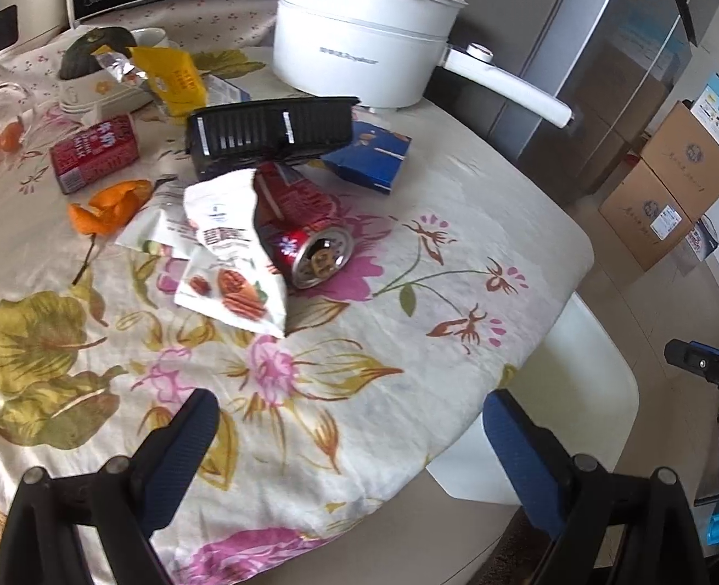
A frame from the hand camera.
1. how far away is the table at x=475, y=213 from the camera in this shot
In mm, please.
312
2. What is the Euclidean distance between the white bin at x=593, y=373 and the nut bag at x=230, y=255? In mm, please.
452
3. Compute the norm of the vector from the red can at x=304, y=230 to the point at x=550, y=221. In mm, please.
305
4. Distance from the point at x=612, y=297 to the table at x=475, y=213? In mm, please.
823
